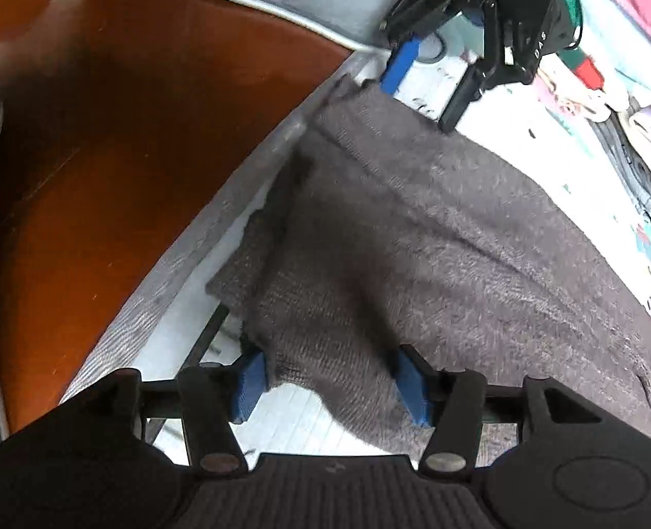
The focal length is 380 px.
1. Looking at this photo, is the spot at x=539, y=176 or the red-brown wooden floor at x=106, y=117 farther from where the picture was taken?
The spot at x=539, y=176
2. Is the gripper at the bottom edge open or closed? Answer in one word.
Open
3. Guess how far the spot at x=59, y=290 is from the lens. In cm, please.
Approximately 15.2 cm
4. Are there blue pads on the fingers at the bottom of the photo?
Yes, the fingers have blue pads.
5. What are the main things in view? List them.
dark grey cloth, black grippers, reddish-brown wooden surface, colourful fabrics
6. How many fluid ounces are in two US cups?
16 fluid ounces
